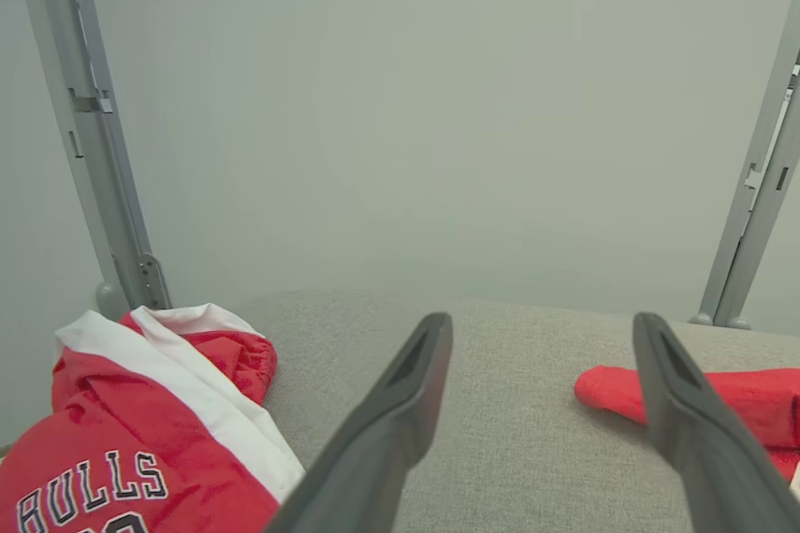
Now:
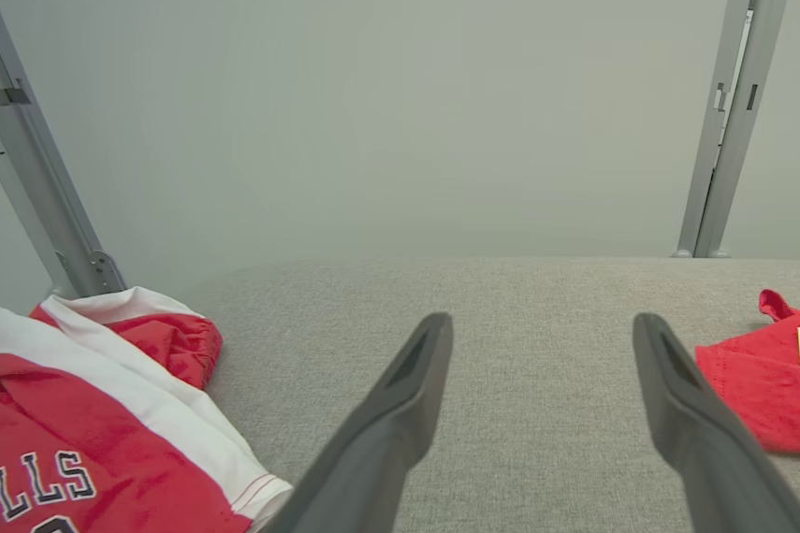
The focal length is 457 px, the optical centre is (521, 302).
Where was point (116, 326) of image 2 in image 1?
[191, 339]
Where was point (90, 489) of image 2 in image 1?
[162, 490]
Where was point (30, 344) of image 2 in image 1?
[119, 349]
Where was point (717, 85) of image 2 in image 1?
[749, 164]
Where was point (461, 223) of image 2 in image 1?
[493, 266]
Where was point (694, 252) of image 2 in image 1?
[715, 317]
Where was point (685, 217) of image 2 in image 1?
[709, 283]
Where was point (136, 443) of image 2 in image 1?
[203, 452]
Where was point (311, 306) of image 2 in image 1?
[358, 336]
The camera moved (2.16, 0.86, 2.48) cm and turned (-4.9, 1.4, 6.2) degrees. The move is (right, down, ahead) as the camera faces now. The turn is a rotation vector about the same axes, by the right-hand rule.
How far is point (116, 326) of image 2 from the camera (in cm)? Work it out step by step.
Match in image 1: (191, 339)
Lens distortion: too large to triangulate
Estimated depth ~ 27.4 cm
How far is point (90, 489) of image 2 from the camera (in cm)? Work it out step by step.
Match in image 1: (162, 490)
Lens distortion: too large to triangulate
Estimated depth ~ 18.9 cm
